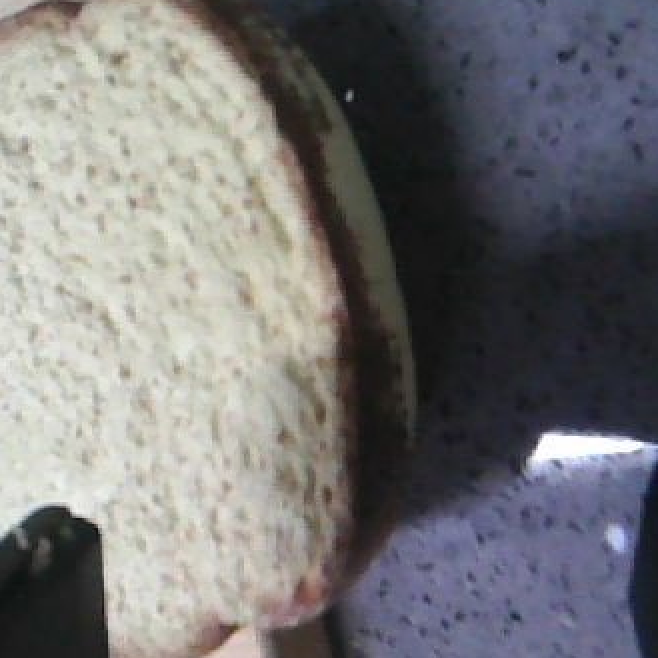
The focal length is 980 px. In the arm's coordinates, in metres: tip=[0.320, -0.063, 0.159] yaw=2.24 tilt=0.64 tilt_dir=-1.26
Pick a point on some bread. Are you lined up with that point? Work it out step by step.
Bread: pixel (93, 251)
Spot straight below the gripper: (546, 460)
Gap right in the picture ≈ -0.063 m
Gap up in the picture ≈ 0.035 m
Picture right, in the arm's axes = (cos(yaw), sin(yaw)) = (cos(2.24), sin(2.24)) = (-0.620, 0.784)
Picture up, in the arm's axes = (-sin(yaw), cos(yaw)) = (-0.784, -0.620)
Move = gap right × picture right + gap up × picture up = -0.063 × (-0.620, 0.784) + 0.035 × (-0.784, -0.620) = (0.012, -0.071) m
Goal = tip + move = (0.320, -0.063) + (0.012, -0.071) = (0.332, -0.134) m
Length of the move = √(0.012² + (-0.071)²) = 0.072 m
Lined up (within 0.02 m)? 0.072 ≥ 0.02, so no
